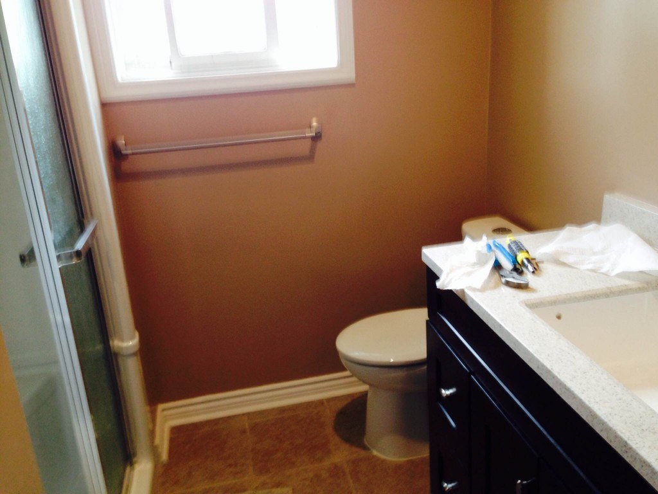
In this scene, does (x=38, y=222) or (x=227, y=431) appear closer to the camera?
(x=38, y=222)

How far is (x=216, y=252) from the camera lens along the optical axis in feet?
7.17

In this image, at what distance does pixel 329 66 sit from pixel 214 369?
1230mm

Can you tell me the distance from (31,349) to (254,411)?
1294mm

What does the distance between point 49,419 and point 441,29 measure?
5.58ft

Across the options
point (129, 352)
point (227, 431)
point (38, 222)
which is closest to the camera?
point (38, 222)

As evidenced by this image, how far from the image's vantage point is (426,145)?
86.6 inches

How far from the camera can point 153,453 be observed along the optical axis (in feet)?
6.90

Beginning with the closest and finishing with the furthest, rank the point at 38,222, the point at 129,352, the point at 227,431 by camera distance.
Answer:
the point at 38,222, the point at 129,352, the point at 227,431

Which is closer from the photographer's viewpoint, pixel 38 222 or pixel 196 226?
pixel 38 222

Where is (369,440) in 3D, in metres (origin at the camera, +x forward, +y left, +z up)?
(2.14, -0.14, -0.69)

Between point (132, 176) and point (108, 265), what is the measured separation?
376 mm

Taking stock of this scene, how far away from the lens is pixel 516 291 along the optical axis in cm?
122

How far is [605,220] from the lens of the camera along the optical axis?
156cm

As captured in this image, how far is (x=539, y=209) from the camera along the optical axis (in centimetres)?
193

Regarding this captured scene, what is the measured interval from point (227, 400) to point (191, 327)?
0.35 meters

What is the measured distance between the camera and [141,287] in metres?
2.18

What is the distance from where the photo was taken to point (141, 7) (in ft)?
6.60

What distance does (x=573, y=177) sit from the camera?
1.73 metres

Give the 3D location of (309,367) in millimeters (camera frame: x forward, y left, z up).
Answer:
(2430, 80, -491)

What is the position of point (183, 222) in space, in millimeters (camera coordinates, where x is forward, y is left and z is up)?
(2127, 519, 86)

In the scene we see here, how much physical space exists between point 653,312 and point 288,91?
1344mm

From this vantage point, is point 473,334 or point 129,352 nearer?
point 473,334
